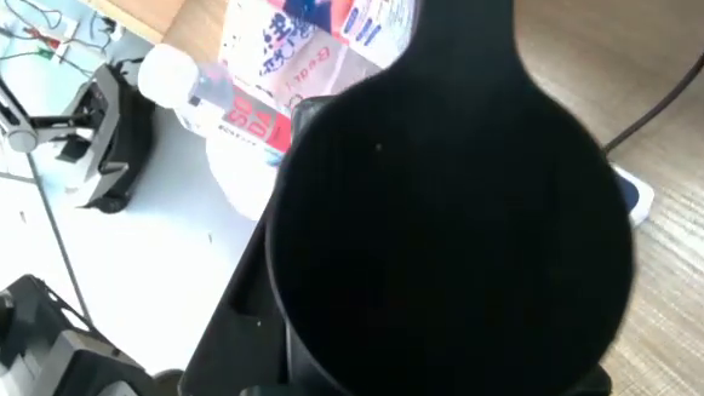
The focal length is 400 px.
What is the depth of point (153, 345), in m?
1.661
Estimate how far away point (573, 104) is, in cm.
28.4
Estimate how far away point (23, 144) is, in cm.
161.9
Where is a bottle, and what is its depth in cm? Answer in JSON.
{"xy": [190, 87], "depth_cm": 29.0}
